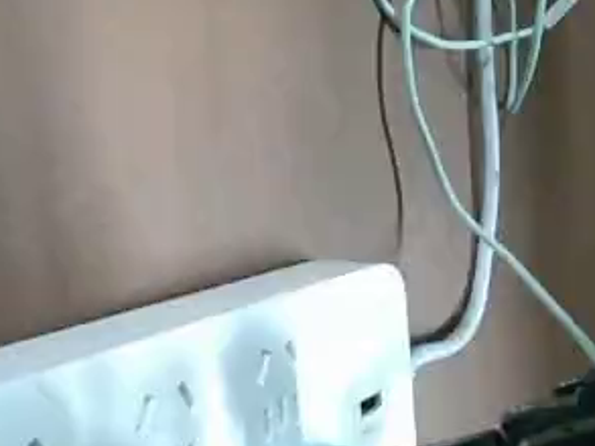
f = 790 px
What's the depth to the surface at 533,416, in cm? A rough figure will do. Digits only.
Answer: 18
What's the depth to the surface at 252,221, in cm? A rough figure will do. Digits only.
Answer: 24
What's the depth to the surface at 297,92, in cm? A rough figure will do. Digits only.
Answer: 26
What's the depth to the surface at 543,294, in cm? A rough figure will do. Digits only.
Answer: 45
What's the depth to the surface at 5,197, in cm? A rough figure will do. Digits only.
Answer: 17
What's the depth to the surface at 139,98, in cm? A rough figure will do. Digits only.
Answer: 20
